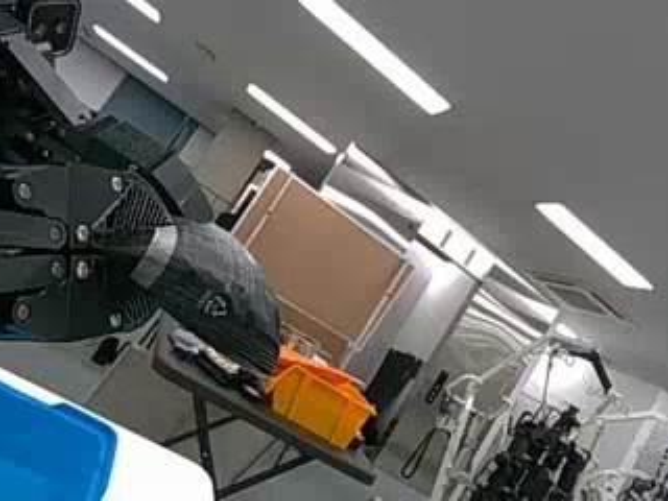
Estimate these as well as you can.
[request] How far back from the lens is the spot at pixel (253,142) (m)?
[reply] 6.03 m.
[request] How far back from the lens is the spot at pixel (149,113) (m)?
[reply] 6.09 m.
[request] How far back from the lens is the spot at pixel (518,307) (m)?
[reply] 5.25 m.
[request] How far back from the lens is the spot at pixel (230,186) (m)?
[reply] 5.97 m.
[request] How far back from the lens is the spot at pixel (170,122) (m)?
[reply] 6.18 m.
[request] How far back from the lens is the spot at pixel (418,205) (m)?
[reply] 4.91 m.
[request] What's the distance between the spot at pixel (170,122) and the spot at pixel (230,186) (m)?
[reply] 1.32 m.
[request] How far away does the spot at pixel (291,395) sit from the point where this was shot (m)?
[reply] 1.44 m.
